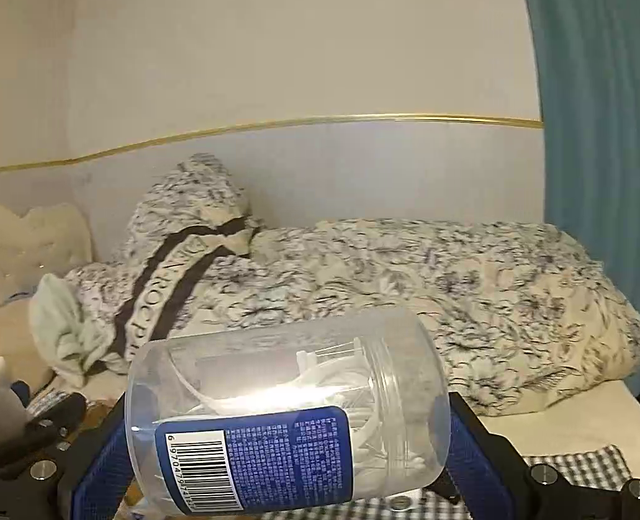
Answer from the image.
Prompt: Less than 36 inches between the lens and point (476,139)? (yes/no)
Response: No.

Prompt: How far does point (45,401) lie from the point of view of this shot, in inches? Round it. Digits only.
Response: 24

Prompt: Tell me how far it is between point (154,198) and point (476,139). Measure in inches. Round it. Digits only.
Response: 40

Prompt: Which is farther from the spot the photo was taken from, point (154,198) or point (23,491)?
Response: point (154,198)

